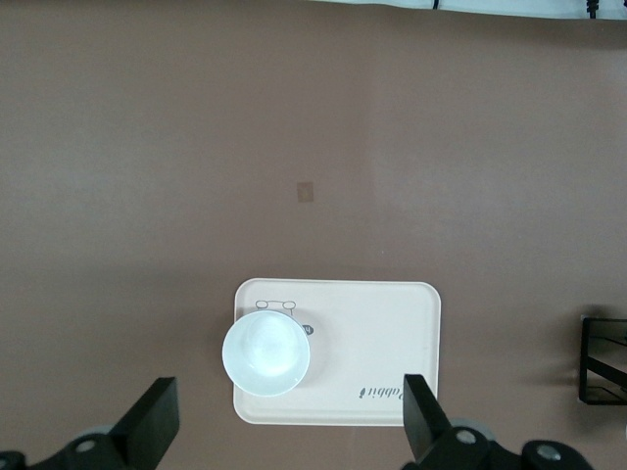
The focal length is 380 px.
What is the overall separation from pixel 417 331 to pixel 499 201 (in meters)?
0.23

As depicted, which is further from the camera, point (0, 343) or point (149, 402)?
point (0, 343)

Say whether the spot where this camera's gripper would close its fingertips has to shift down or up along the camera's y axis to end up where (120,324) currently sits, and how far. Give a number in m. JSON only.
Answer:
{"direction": "down", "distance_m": 0.066}

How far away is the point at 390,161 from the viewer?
563 millimetres

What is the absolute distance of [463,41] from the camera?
55.8 centimetres

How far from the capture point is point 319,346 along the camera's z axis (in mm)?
570

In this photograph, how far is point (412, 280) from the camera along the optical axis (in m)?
0.57

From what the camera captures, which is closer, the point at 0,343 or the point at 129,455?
the point at 129,455

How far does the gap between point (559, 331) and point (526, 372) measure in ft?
0.27

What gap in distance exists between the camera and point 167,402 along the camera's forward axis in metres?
0.14

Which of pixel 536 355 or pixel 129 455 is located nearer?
pixel 129 455

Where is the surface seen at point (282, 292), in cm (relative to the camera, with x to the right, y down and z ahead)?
(-5.0, 7.9, 56.6)

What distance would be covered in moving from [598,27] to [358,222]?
18.06 inches

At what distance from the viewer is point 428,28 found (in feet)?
1.83

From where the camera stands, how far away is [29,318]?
0.56m

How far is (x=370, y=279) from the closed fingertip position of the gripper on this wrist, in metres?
0.41

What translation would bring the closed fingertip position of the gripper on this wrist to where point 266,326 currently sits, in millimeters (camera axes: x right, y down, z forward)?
(-61, 64, 385)

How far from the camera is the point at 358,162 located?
56.2 cm

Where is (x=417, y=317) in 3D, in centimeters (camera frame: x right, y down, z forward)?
(15.2, 11.8, 56.9)

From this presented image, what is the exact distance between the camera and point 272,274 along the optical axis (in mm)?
567

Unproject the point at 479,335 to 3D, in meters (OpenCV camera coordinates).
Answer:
(0.248, 0.146, 0.574)

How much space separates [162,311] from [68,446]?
49.3 centimetres

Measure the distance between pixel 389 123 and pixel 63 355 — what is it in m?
0.60

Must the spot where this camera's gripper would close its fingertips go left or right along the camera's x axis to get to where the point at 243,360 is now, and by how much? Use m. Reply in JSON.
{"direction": "left", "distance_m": 0.094}

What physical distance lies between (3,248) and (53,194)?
0.11m
